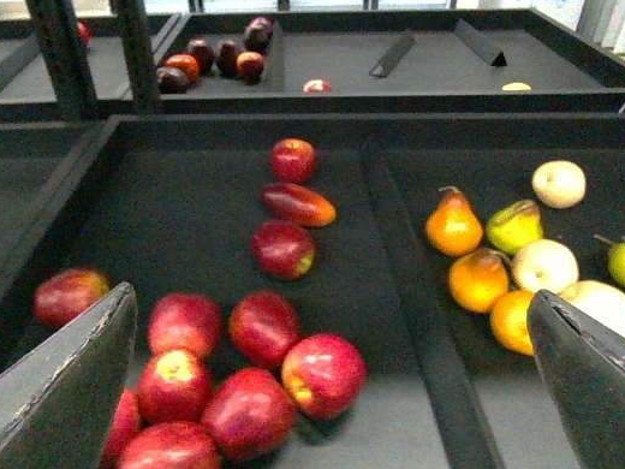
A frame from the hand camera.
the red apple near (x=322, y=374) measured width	8.3 centimeters
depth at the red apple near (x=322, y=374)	48.3 centimeters
